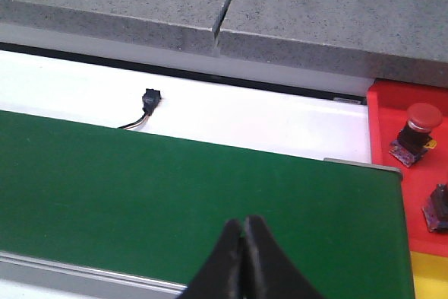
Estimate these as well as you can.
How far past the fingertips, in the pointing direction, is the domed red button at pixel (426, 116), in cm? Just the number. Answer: 30.4
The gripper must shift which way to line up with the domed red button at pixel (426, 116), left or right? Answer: right
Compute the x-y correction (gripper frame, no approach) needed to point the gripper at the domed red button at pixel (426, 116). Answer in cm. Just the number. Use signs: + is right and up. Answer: 19.9, -4.5
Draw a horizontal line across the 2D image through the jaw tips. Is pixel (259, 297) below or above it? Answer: below
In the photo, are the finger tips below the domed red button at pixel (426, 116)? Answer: yes
